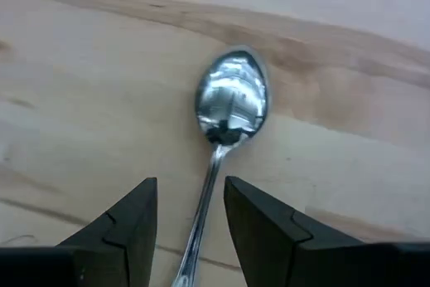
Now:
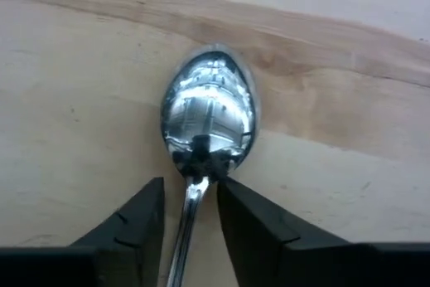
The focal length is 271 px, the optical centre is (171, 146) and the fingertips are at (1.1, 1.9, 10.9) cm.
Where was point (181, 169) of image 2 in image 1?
[210, 137]
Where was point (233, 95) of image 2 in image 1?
[251, 86]
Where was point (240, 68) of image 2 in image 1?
[259, 65]
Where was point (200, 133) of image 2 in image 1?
[223, 114]
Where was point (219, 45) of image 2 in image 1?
[243, 46]
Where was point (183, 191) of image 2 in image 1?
[210, 151]
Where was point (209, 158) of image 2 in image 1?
[230, 132]
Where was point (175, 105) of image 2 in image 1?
[206, 92]
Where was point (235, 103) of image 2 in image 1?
[253, 92]
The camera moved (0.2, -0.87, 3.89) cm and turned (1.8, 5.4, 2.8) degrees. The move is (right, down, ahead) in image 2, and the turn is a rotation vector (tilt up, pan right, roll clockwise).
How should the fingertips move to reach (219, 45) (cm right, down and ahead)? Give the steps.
Same point in image 1: (243, 46)
Lens distortion: small
With the camera's turn undone = (243, 46) rotated by (-1.8, -5.4, -2.8) degrees = (211, 55)
Disparity in y = 55 - 45 = 10 px
Pixels from centre = 55 - 146 = -91 px
Depth = (focal length · move down - pixels from centre · move ahead) / disparity = (271 · (-0.87) - (-91) · 3.89) / 10 = (-235.77 - (-353.99)) / 10 = 118.22 / 10 = 11.8 cm
Right of the camera = (x - centre x) · depth / focal length = (219 - 171) · 11.8 / 271 = 2.1 cm
Down from the camera = (y - centre y) · depth / focal length = (45 - 146) · 11.8 / 271 = -4.4 cm
Offset = (right, down, depth) - fingertips = (2.1, -4.4, 11.8) - (1.1, 1.9, 10.9) = (1.0, -6.3, 0.9) cm
Between the fingers? no
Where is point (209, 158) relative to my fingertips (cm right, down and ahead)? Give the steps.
Same point in image 1: (230, 132)
Lens distortion: small
With the camera's turn undone = (230, 132) rotated by (-1.8, -5.4, -2.8) degrees = (203, 138)
Disparity in y = 138 - 158 = -20 px
Pixels from centre = 138 - 146 = -8 px
Depth = (focal length · move down - pixels from centre · move ahead) / disparity = (271 · (-0.87) - (-8) · 3.89) / (-20) = (-235.77 - (-31.12)) / (-20) = -204.65 / (-20) = 10.2 cm
Right of the camera = (x - centre x) · depth / focal length = (209 - 171) · 10.2 / 271 = 1.4 cm
Down from the camera = (y - centre y) · depth / focal length = (158 - 146) · 10.2 / 271 = 0.5 cm
Offset = (right, down, depth) - fingertips = (1.4, 0.5, 10.2) - (1.1, 1.9, 10.9) = (0.3, -1.4, -0.7) cm
Between the fingers? maybe
